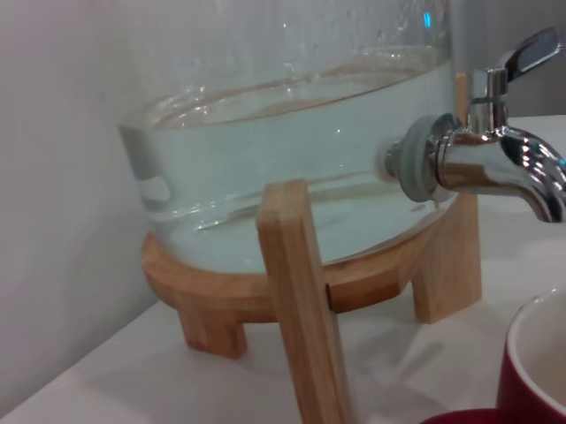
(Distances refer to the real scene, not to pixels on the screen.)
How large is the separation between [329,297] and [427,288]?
142mm

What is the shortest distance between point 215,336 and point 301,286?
18.5 cm

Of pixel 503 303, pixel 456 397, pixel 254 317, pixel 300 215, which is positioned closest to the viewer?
pixel 300 215

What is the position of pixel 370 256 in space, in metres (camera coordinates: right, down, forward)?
(0.035, 0.016, 0.201)

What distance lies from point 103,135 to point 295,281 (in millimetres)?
261

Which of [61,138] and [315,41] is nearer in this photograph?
[315,41]

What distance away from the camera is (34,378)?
0.350 meters

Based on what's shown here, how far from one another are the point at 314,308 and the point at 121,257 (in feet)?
0.871

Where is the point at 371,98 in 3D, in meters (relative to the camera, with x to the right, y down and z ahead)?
(0.033, -0.041, 0.189)

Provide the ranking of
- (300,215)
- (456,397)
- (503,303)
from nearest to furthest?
(300,215) → (456,397) → (503,303)

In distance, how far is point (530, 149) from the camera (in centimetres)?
18.2

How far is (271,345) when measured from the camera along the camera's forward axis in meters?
0.336

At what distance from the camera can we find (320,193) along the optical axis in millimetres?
197

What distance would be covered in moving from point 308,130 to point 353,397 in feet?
0.518

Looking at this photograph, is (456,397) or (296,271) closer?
(296,271)

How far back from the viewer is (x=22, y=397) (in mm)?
342

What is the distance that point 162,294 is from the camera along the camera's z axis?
8.77 inches

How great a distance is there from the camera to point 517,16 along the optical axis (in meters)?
1.078

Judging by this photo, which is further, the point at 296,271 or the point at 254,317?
the point at 254,317

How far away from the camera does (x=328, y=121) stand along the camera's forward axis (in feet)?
0.619

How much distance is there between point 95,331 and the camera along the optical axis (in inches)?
15.18

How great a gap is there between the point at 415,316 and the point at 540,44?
186 millimetres

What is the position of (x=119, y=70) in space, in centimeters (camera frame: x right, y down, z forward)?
(-11.1, -10.2, 38.1)
